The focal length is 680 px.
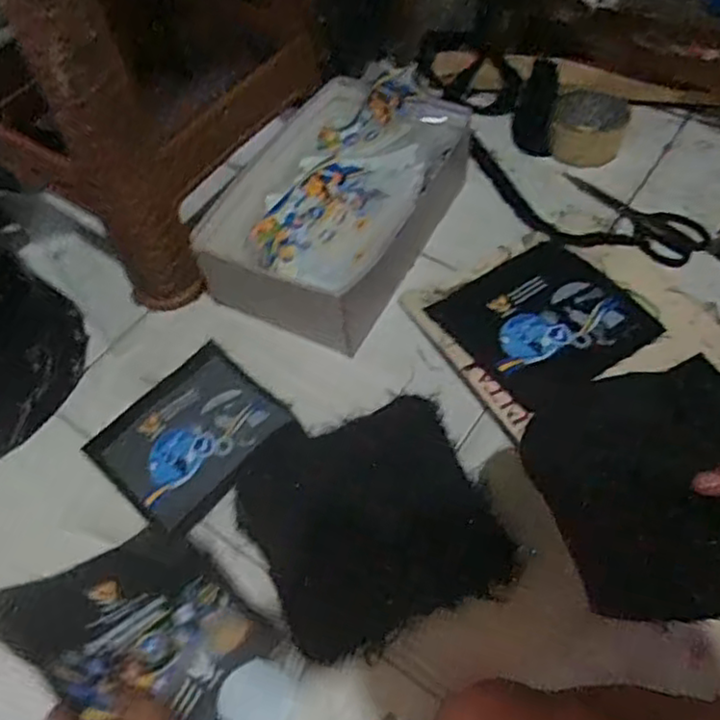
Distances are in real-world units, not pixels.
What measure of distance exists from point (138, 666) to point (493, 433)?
0.360 m

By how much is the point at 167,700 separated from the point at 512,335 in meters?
0.447

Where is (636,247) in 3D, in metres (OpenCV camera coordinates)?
(0.299, -0.121, 0.738)

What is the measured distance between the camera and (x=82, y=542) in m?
0.629

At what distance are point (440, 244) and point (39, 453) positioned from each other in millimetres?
485

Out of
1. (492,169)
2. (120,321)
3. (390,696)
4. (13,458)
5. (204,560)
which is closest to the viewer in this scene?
(390,696)

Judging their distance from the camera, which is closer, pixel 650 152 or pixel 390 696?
pixel 390 696

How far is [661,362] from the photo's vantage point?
0.654 m

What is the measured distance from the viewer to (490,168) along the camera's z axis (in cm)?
84.7

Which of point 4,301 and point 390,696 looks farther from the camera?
point 4,301

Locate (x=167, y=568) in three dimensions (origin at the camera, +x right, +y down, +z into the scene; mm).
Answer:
(-171, 185, 607)

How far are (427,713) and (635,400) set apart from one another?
1.080 feet

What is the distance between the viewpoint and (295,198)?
78.4 cm

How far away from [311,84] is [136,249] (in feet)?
0.986

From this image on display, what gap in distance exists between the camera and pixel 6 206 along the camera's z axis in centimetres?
84.8

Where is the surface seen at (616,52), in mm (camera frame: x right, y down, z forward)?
(332, -398, 883)

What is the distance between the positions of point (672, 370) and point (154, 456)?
0.506 m

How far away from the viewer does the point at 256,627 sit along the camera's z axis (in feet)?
1.887

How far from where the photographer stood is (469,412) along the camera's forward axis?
2.142ft

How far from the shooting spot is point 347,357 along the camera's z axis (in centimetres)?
72.7

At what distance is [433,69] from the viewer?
0.924 meters

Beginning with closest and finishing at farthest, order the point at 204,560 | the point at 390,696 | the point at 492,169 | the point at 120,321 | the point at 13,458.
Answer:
the point at 390,696, the point at 204,560, the point at 13,458, the point at 120,321, the point at 492,169

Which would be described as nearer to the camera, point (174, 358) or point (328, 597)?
point (328, 597)
